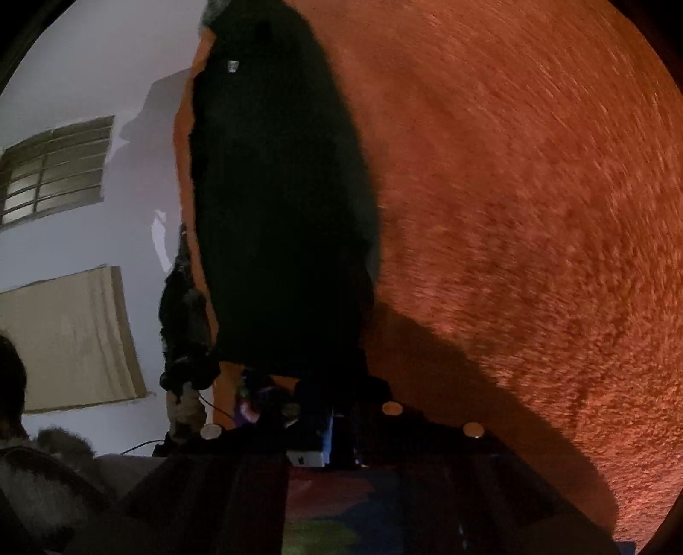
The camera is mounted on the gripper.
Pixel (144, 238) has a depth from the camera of 102 cm.
